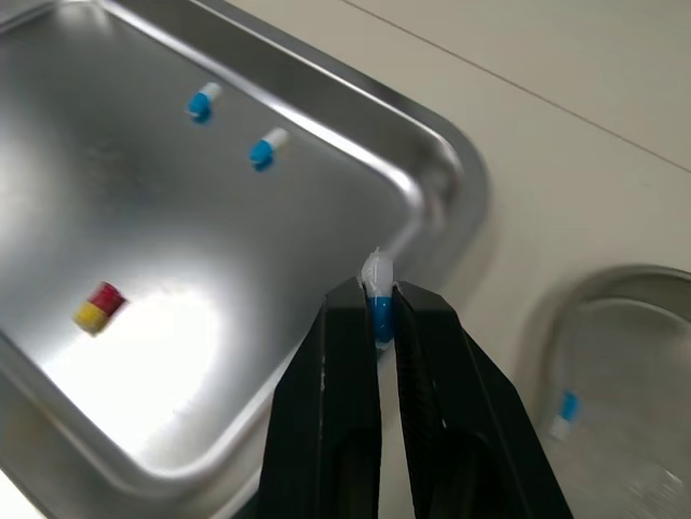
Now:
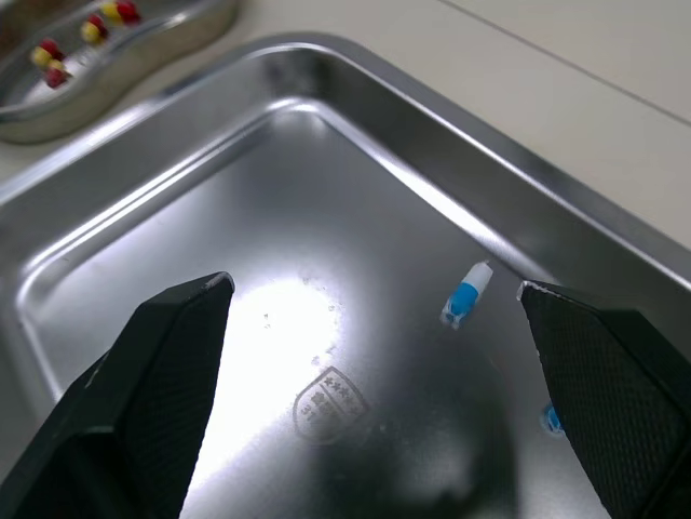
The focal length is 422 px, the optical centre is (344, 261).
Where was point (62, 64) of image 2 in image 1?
out of view
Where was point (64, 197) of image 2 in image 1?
out of view
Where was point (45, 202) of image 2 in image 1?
out of view
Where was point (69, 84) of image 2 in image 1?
out of view
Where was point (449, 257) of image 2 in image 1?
[218, 95]
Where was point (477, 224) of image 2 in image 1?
[240, 75]
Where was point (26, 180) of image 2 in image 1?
out of view
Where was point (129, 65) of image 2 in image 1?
out of view
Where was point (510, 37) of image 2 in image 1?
out of view
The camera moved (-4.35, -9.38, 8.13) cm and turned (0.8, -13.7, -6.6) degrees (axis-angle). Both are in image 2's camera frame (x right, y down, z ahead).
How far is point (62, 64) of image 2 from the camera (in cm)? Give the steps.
In image 1: out of view, so can't triangulate
Depth by eye: about 25.7 cm
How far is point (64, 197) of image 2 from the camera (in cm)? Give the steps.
In image 1: out of view, so can't triangulate
Depth by eye: about 18.7 cm
